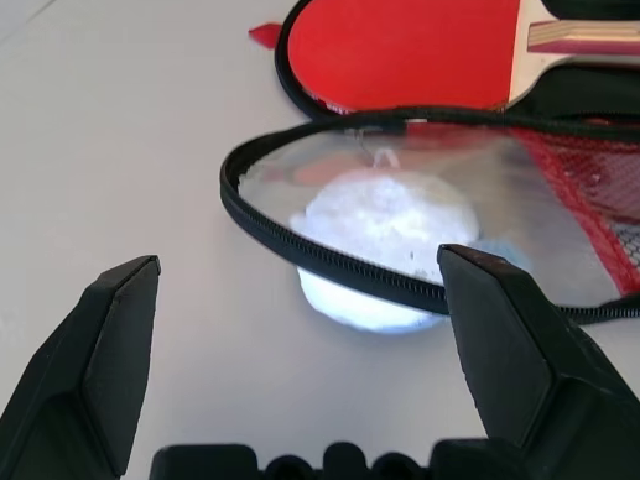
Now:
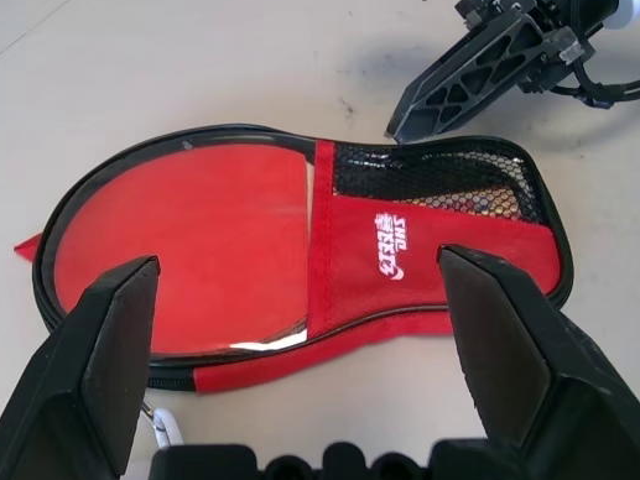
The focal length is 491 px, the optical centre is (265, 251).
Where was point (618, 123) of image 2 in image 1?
out of view
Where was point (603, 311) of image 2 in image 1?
out of view
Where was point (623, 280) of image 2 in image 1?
out of view
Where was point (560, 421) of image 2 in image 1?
on the gripper
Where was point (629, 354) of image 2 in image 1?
out of view
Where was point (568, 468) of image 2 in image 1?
on the gripper
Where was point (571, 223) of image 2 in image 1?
out of view
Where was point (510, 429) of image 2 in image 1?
on the gripper
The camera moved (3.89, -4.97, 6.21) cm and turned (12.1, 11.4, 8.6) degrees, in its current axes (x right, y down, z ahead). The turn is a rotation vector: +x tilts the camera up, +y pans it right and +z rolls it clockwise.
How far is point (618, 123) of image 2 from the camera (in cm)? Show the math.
Same point in image 1: out of view, so can't triangulate
Depth by eye ≈ 35.8 cm
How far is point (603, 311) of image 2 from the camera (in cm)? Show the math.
Same point in image 1: out of view, so can't triangulate
Depth by eye ≈ 26.3 cm
